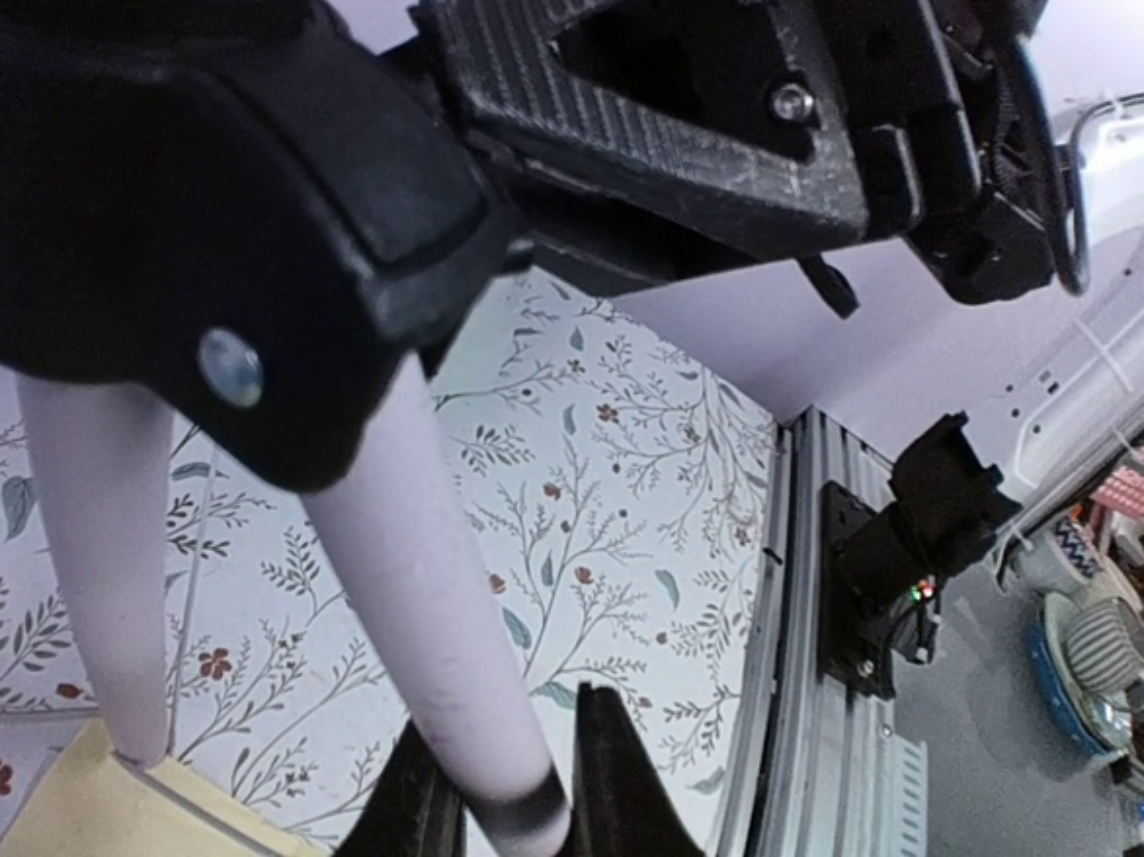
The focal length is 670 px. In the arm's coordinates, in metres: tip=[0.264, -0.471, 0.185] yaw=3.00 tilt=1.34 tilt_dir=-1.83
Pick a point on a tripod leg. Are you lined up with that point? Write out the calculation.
Tripod leg: at (393, 526)
Where the gripper would land if lowered vertically: (315, 851)
Error right in the image ≈ -0.035 m, ignoring height (the point only appears right of the landing spot because of the viewpoint)
Error up in the image ≈ -0.006 m, ignoring height (the point only appears above the landing spot because of the viewpoint)
Image right, in the arm's axes = (cos(yaw), sin(yaw)) = (cos(3.00), sin(3.00)) = (-0.990, 0.141)
Image up, in the arm's axes = (-sin(yaw), cos(yaw)) = (-0.141, -0.990)
Move = error right × image right + error up × image up = -0.035 × (-0.990, 0.141) + (-0.006) × (-0.141, -0.990) = (0.035, 0.001) m
Target = tip + move = (0.264, -0.471) + (0.035, 0.001) = (0.299, -0.470) m
Distance to move = √(0.035² + 0.001²) = 0.035 m
Lined up (within 0.02 m)? 0.035 ≥ 0.02, so no
